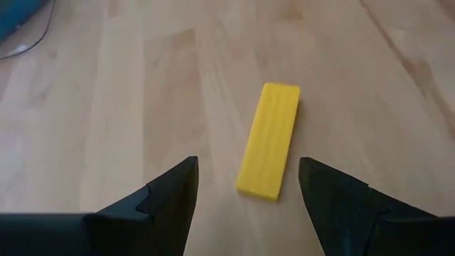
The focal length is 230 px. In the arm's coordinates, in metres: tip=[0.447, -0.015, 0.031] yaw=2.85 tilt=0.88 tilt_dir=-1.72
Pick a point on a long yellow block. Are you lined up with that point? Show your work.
Long yellow block: at (270, 139)
Where the gripper would land if lowered vertically: (254, 182)
Offset right in the image ≈ 0.010 m
Offset up in the image ≈ 0.025 m
Image right, in the arm's axes = (cos(yaw), sin(yaw)) = (cos(2.85), sin(2.85)) = (-0.958, 0.287)
Image up, in the arm's axes = (-sin(yaw), cos(yaw)) = (-0.287, -0.958)
Move = offset right · image right + offset up · image up = 0.010 · (-0.958, 0.287) + 0.025 · (-0.287, -0.958) = (-0.017, -0.021) m
Goal = tip + move = (0.447, -0.015) + (-0.017, -0.021) = (0.430, -0.036) m
Distance to move = √((-0.017)² + (-0.021)²) = 0.027 m
Lined up (within 0.02 m)? 0.027 ≥ 0.02, so no
